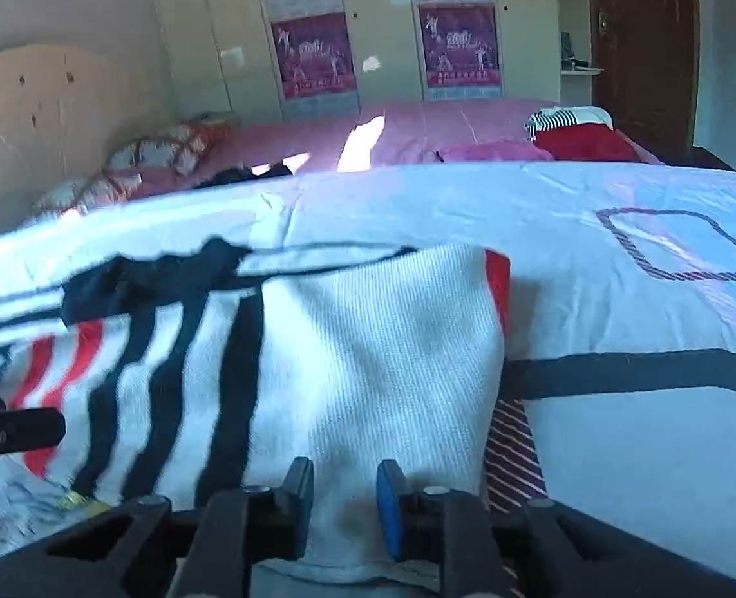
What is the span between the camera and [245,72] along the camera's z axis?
7.823ft

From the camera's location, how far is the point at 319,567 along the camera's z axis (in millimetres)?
140

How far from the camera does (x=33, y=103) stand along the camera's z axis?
1.29 meters

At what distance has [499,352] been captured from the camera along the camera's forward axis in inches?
8.40

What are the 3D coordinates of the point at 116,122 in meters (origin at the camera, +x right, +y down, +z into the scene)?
(-1.076, -0.805, 1.801)

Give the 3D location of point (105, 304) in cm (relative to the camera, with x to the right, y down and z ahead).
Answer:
(-19.0, 0.0, 31.5)

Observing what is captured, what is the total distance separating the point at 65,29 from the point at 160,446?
2.10 m

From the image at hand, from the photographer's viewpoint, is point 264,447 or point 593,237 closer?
point 264,447

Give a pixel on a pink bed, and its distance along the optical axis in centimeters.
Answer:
(420, 126), 158.3 centimeters

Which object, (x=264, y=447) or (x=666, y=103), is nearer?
(x=264, y=447)

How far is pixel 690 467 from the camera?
0.16 metres

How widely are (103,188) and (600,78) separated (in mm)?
2916

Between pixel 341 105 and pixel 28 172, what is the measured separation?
1662 mm

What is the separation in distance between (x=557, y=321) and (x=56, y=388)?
29.0cm

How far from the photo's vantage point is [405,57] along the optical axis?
2.33 meters

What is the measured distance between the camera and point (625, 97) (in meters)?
2.71

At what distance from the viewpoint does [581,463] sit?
0.557ft

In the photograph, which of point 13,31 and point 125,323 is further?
point 13,31
